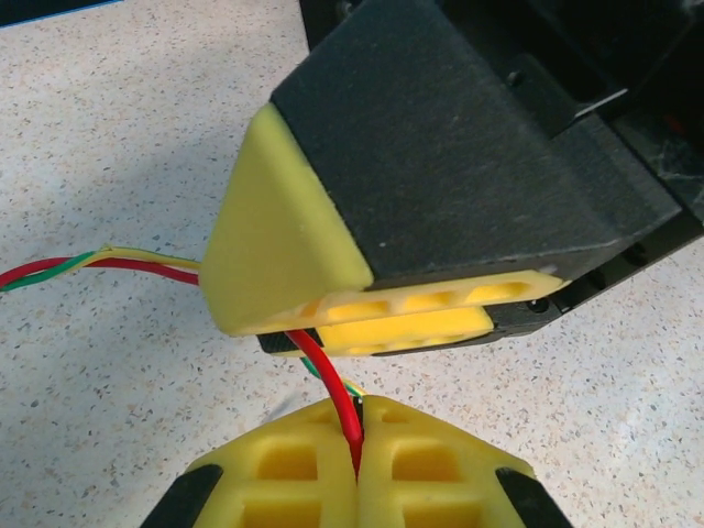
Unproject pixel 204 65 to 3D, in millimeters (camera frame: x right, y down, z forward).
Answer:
(-129, -173, 371)

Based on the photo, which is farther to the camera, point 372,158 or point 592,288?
point 592,288

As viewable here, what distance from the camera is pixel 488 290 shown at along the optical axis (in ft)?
0.224

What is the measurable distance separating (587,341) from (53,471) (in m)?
0.313

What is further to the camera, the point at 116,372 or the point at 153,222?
the point at 153,222

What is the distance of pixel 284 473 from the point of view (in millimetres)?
73

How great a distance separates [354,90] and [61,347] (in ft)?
0.763

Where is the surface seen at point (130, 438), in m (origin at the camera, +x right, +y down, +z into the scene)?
(-0.108, 0.085, 0.207)

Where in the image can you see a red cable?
[319, 369]

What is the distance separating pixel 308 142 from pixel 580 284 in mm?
77

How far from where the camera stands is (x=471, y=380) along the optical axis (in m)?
0.257

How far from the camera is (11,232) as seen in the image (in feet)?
0.830

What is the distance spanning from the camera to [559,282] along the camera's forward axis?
0.220ft

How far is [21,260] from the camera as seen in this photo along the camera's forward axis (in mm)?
245

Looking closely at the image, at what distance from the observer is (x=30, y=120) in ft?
0.990

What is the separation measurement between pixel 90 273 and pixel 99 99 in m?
0.159

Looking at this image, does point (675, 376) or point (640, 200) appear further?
point (675, 376)

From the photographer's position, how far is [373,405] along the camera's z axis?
0.085 meters
